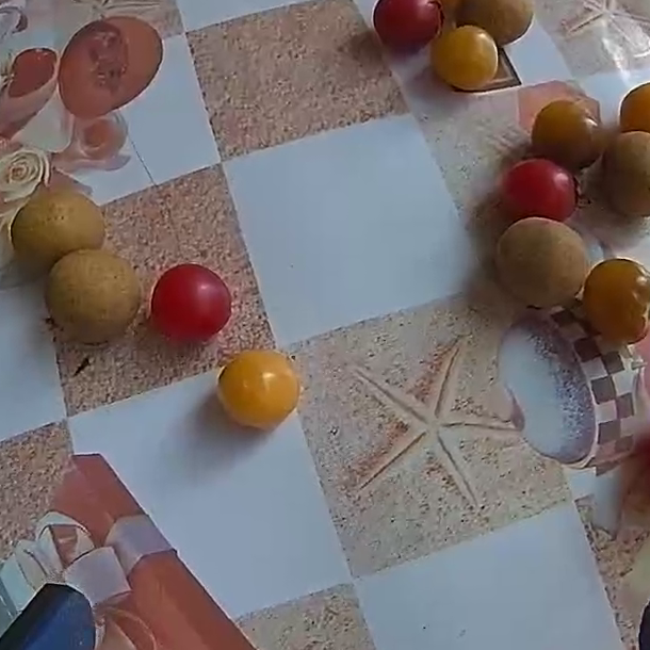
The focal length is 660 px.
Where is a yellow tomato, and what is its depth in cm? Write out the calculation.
Pixel: (259, 383)
Opposite edges: (217, 388), (299, 388)
Apparent size = 299 - 217 = 82 px
True size: about 2.1 cm
Distance from the camera = focal length * true size / apparent size = 660 * 2.1 / 82 = 16.9 cm
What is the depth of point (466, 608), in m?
0.164
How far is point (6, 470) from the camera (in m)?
0.171
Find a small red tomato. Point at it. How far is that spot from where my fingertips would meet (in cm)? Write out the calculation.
Where the fingertips would meet: pixel (361, 572), depth: about 13.1 cm
Small red tomato: pixel (188, 302), depth: about 16.7 cm
Forward = object depth - fingertip depth = 16.7 - 13.1 = 3.6 cm
Right of the fingertips: about -4.6 cm
Down from the fingertips: about -6.1 cm
Distance = sqrt(forward^2 + right^2 + down^2) = sqrt(3.6^2 + (-4.6)^2 + (-6.1)^2) = 8.4 cm
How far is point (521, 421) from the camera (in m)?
0.176
